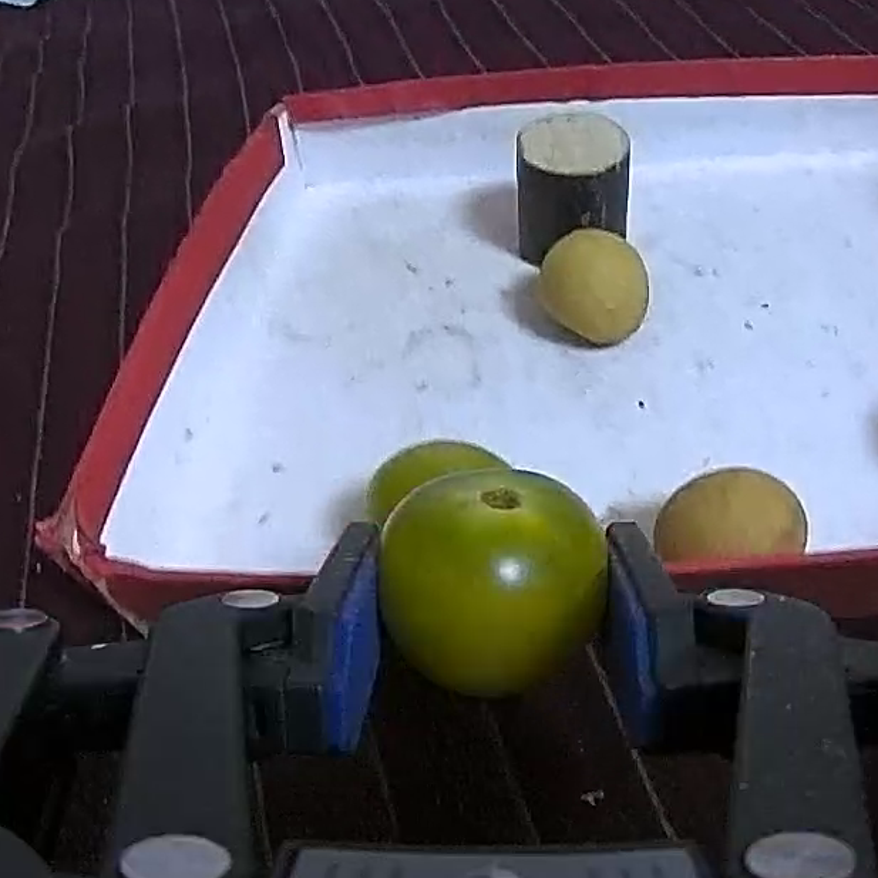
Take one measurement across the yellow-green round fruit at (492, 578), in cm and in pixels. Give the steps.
Actual size: about 2.9 cm
Edges: (492, 471), (492, 696)
Size in pixels = 696 - 471 = 225 px
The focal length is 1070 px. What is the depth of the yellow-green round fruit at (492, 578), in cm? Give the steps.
Distance from the camera = focal length * actual size / size in pixels = 1070 * 2.9 / 225 = 13.8 cm
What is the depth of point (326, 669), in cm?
10.2
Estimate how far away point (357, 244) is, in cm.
32.4
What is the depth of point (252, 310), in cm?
30.0
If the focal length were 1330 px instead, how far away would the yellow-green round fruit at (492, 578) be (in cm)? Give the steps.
Distance from the camera = focal length * actual size / size in pixels = 1330 * 2.9 / 225 = 17.1 cm
